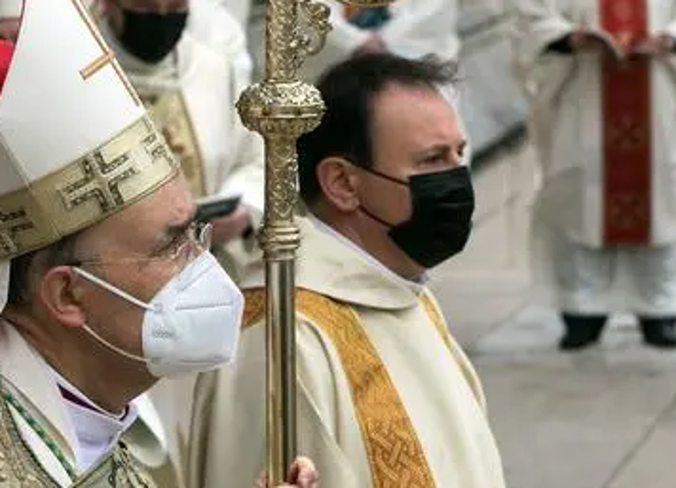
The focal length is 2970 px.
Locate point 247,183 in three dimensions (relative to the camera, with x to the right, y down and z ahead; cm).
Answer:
(-21, -14, 678)

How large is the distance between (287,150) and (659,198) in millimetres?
7945

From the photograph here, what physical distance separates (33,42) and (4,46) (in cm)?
10

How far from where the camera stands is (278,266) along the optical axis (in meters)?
3.57

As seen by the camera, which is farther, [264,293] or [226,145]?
[226,145]

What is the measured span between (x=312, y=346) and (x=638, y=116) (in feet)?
23.8

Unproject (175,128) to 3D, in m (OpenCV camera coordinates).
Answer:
(-0.38, -0.27, 6.98)

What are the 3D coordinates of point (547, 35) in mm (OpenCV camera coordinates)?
(782, -778, 11075)

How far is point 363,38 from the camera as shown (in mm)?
9854

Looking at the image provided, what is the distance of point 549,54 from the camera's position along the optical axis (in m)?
11.3

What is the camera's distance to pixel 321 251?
4336mm

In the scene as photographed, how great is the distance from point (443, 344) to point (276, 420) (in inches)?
35.6

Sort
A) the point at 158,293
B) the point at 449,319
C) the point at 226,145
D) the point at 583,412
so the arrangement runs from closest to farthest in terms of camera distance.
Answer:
1. the point at 158,293
2. the point at 226,145
3. the point at 583,412
4. the point at 449,319

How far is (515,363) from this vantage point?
11.1 metres

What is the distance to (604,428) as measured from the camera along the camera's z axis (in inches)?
386

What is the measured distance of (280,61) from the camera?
3.57 metres

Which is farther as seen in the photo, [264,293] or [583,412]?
[583,412]

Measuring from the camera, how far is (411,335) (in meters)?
4.37

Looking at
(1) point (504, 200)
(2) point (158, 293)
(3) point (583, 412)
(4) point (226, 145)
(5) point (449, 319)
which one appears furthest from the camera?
(1) point (504, 200)

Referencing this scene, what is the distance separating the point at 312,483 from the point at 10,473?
54 cm

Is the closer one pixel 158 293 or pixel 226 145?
pixel 158 293

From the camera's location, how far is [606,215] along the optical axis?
11.4 m

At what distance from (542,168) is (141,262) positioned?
845cm
